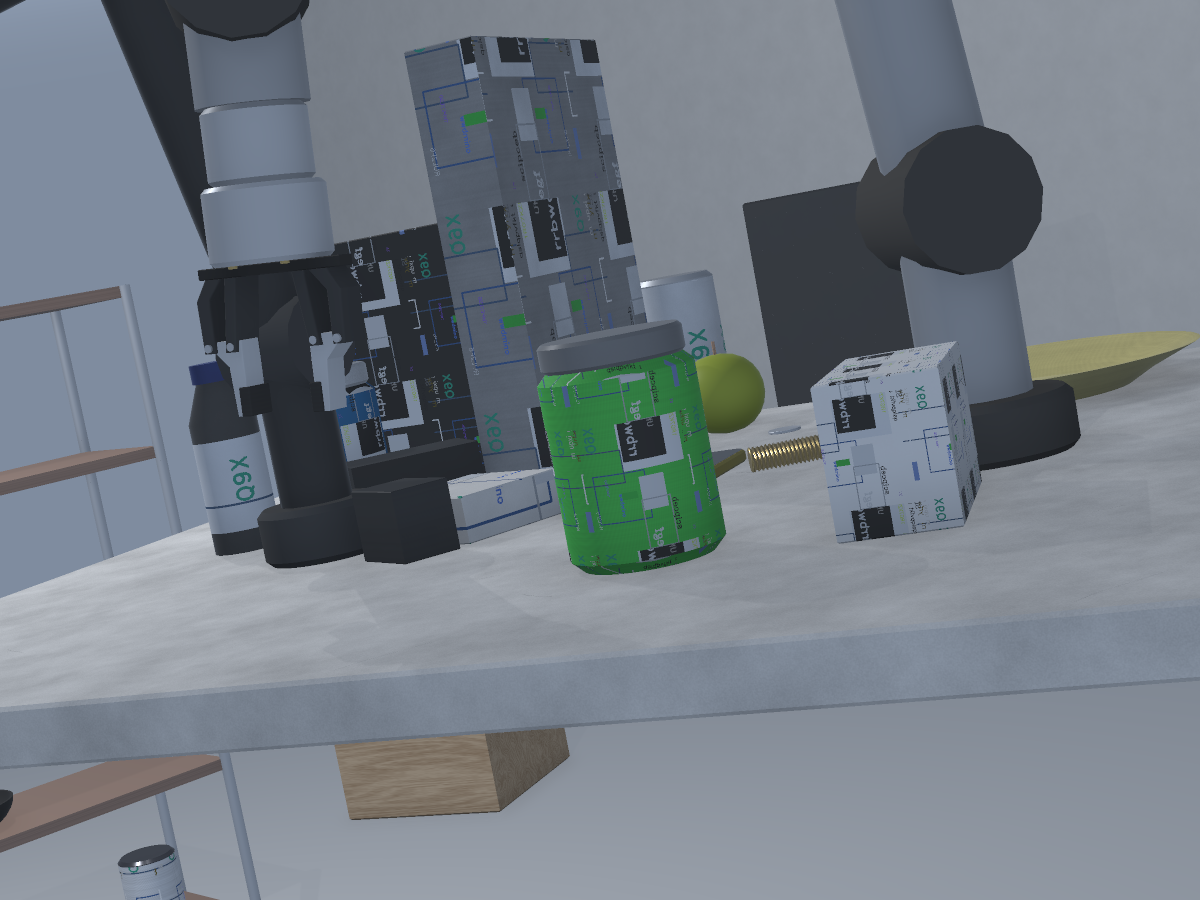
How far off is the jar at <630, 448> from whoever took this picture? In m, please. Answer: 0.942 metres
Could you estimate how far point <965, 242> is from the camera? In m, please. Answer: 1.057 metres
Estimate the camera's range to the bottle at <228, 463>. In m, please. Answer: 1.302 metres
